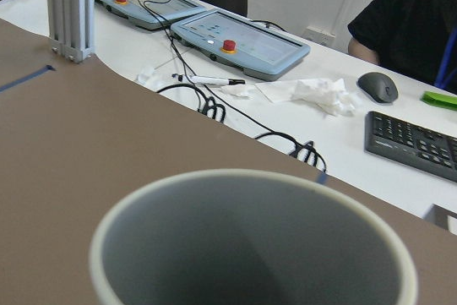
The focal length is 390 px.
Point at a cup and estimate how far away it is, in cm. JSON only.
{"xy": [238, 264], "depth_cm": 15.1}
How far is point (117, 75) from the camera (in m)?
0.58
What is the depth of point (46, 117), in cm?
48.0
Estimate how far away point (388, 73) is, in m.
1.01
